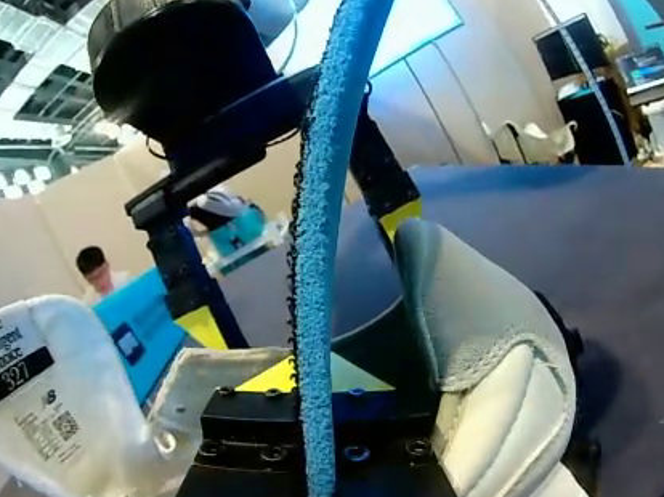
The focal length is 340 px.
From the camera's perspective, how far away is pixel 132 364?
396 mm

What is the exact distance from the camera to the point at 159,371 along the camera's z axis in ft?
1.475

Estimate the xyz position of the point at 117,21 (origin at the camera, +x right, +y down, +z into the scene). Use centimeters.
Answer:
(-7.0, -7.3, 7.6)

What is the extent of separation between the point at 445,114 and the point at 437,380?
219.9cm

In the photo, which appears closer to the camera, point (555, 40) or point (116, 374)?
point (116, 374)

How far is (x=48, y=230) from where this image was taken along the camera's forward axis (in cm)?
180.6

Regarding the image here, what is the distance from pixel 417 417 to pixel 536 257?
9.21 inches

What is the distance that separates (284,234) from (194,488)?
2.030 meters

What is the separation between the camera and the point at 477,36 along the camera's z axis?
71.50 inches

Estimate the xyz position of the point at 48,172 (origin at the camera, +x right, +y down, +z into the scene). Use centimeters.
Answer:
(-545.7, -137.3, 474.0)

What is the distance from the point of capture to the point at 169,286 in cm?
14.9

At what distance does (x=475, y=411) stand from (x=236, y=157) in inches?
5.51

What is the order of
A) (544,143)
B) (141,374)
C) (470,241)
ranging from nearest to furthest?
(470,241) < (141,374) < (544,143)

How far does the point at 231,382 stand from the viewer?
0.114 metres

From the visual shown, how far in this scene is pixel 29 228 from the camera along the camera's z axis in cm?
164.8

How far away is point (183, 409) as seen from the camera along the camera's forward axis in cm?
11.1

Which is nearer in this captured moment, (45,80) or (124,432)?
(124,432)

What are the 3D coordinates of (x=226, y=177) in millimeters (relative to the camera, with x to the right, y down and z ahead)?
(-51, -35, 158)

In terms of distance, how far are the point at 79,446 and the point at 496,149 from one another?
2.249 meters

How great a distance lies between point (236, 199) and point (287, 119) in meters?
1.817

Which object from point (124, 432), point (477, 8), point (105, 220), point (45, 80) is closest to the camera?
point (124, 432)

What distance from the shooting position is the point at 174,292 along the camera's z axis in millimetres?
148

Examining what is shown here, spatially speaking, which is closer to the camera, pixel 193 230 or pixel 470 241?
pixel 470 241
